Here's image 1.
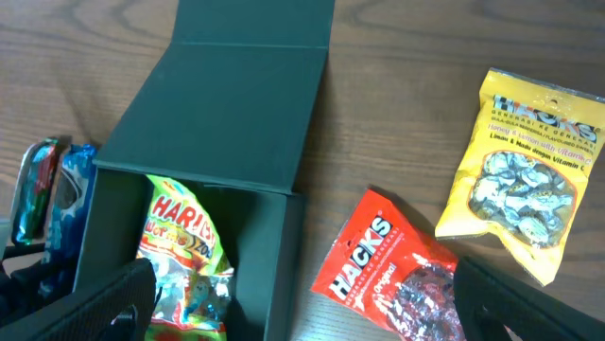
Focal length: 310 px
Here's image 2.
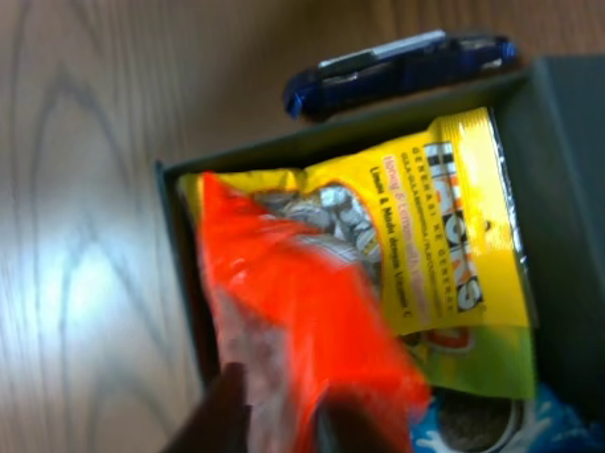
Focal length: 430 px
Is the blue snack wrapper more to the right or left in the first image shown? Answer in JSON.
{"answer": "left"}
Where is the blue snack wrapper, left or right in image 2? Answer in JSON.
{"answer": "right"}
